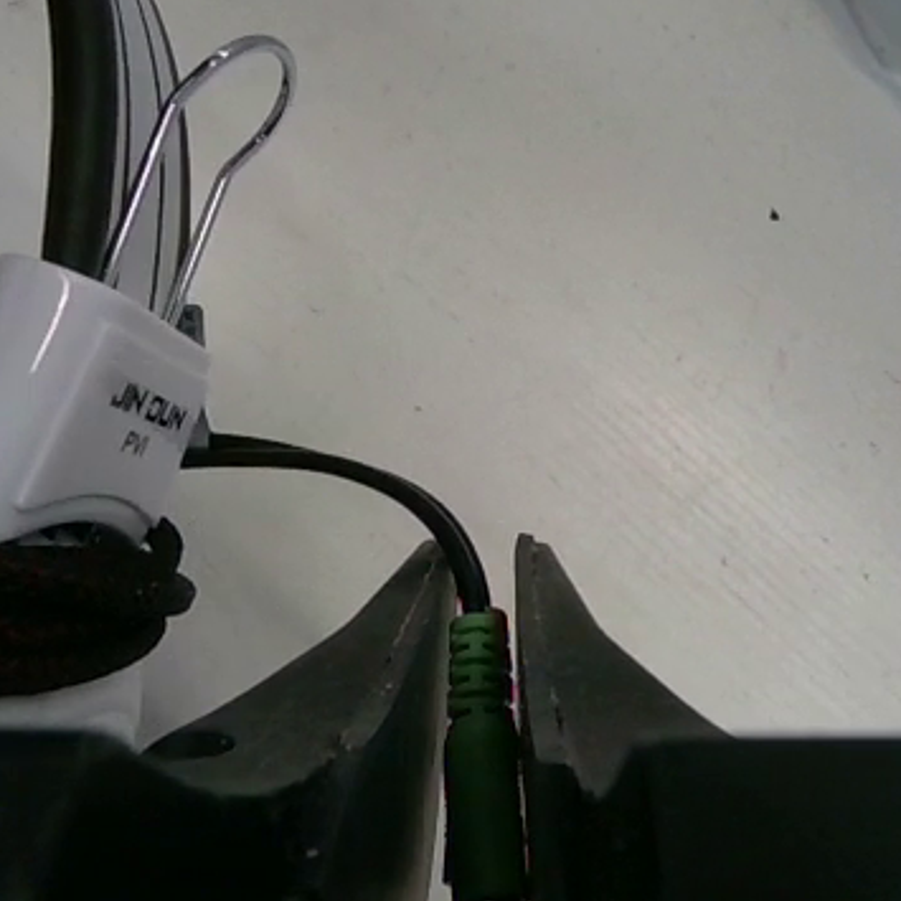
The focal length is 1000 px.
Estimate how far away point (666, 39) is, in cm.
30.4
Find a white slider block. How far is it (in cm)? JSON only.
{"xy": [67, 430], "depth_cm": 11.2}
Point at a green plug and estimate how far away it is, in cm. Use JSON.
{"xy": [483, 724], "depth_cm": 11.7}
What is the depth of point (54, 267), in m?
0.11
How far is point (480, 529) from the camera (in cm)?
24.9
